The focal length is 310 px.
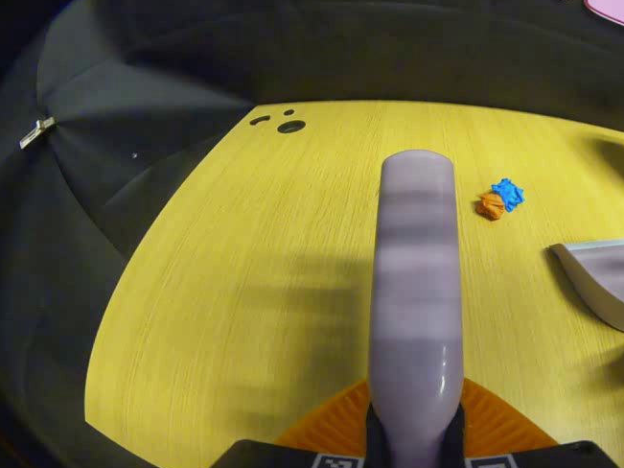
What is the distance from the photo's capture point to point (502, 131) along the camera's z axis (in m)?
0.46

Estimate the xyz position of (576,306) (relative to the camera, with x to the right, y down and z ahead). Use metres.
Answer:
(0.263, 0.087, 0.218)

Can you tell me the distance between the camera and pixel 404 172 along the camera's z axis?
5.45 inches

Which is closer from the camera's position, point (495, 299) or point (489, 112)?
point (495, 299)

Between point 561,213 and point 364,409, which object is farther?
point 561,213

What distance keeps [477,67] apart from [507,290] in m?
0.47

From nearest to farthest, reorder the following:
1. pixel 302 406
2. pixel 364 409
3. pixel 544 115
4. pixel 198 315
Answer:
1. pixel 364 409
2. pixel 302 406
3. pixel 198 315
4. pixel 544 115

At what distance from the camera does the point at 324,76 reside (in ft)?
1.79

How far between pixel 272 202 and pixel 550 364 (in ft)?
1.29

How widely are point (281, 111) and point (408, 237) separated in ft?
2.03

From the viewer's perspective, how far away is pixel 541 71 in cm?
38.2

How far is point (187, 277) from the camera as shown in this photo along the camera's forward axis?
1.164ft

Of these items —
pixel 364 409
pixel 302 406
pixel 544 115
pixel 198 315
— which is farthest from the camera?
pixel 544 115

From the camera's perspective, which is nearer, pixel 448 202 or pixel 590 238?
pixel 448 202

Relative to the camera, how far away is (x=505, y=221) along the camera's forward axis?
320 millimetres

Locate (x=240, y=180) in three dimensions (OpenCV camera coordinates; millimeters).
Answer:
(-118, -93, 474)

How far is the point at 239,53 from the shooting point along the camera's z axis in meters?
0.51

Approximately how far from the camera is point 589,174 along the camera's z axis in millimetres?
347

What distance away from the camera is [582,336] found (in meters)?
0.20

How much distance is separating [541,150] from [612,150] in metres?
0.21

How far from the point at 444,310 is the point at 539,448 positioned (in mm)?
72

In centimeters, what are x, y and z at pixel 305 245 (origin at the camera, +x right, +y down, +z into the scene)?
(-0.8, 1.5, 35.2)

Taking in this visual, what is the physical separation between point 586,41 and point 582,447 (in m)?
0.66
